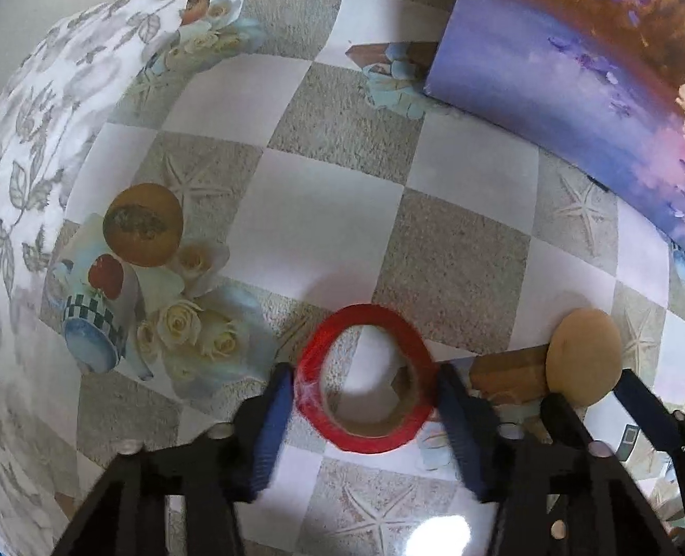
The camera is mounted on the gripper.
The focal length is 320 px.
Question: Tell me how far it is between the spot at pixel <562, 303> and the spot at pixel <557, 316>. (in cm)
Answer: Just about 0.7 centimetres.

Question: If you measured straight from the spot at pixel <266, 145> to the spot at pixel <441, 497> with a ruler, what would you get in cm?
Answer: roughly 18.6 centimetres

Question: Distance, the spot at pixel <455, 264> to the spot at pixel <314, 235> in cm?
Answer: ~6.2 centimetres

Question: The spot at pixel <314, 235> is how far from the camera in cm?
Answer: 13.3 centimetres.

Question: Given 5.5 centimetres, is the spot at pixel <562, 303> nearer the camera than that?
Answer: No.

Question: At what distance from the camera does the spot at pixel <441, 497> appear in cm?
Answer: Around 11.9 centimetres.

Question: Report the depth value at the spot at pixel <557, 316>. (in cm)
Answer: About 13.0 centimetres from the camera.

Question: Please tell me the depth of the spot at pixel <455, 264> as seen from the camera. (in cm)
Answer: Depth: 13.3 centimetres.

